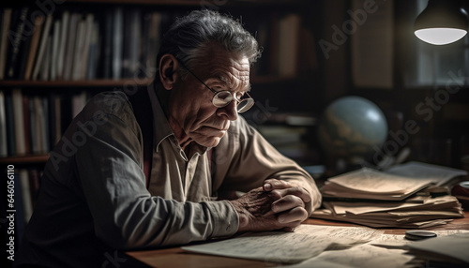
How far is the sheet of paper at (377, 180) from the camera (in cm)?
159.1
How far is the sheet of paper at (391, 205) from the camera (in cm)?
141.3
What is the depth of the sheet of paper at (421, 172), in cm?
180.5
